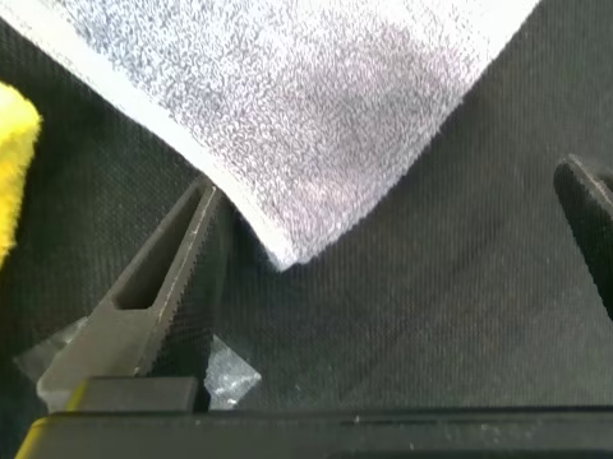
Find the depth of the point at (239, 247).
roughly 12.4 cm
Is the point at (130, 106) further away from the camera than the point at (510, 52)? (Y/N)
N
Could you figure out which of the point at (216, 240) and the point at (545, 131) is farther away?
the point at (545, 131)
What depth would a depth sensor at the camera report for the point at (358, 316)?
roughly 13.3 cm
